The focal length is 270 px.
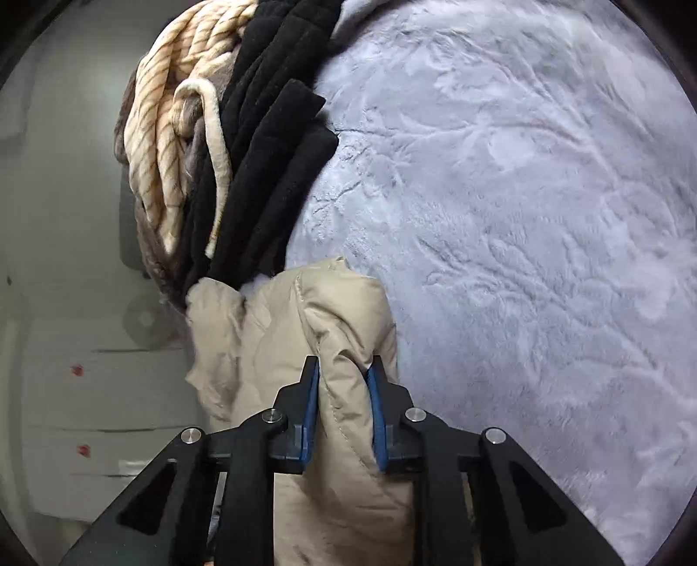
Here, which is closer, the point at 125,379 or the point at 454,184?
the point at 454,184

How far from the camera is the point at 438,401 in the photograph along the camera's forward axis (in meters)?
0.102

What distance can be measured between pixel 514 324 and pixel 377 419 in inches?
2.19

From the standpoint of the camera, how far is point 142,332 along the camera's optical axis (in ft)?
6.245

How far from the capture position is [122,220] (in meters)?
1.246

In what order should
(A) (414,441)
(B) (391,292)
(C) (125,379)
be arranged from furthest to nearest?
(C) (125,379), (B) (391,292), (A) (414,441)

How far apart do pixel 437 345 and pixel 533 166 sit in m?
0.078

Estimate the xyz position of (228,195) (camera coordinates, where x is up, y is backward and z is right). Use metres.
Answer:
(0.091, -0.211, -0.100)

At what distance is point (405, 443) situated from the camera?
67mm

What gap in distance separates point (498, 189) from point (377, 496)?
0.117 meters

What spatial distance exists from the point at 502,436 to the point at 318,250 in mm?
149

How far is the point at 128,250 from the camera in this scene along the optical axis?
1.436 metres

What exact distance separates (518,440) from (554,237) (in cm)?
7.0

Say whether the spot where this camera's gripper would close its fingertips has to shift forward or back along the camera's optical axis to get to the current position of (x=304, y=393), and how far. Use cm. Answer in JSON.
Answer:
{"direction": "back", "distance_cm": 4.0}

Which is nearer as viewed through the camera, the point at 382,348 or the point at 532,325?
the point at 532,325

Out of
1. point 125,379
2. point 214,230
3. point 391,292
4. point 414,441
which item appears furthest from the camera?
point 125,379

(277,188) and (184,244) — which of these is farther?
(184,244)

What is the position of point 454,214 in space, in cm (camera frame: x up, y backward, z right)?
(3.2, -9.3, 4.3)

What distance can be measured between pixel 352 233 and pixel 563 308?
0.112 m

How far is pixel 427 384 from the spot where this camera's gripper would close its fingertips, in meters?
0.042

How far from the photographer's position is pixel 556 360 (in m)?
0.063

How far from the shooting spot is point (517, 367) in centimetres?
7.5

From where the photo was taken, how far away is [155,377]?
186.6 cm

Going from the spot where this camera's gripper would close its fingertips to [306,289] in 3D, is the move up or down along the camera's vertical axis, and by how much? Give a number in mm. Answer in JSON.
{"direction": "up", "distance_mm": 40}

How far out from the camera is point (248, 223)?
0.218 metres

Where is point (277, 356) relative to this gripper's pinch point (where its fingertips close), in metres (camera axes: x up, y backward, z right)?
(0.007, -0.004, -0.034)

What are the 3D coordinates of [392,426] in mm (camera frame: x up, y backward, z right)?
(-38, -74, 15)
